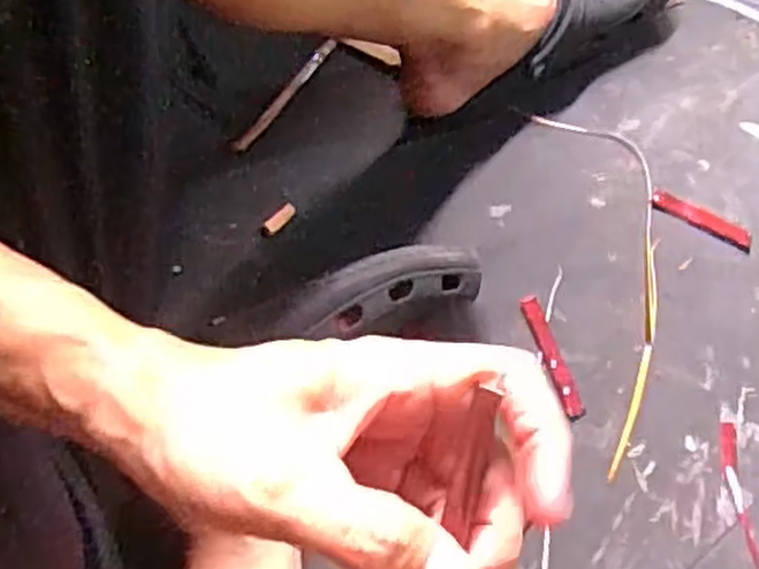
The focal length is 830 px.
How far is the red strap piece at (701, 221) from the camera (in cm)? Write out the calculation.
Opposite edges: (651, 195), (751, 243)
Actual size ≈ 8.6 cm
Size in pixels = √((751 − 651)² + (243 − 195)²) = 111 px
Depth = focal length × actual size / size in pixels = 830 × 8.6 / 111 = 64.3 cm
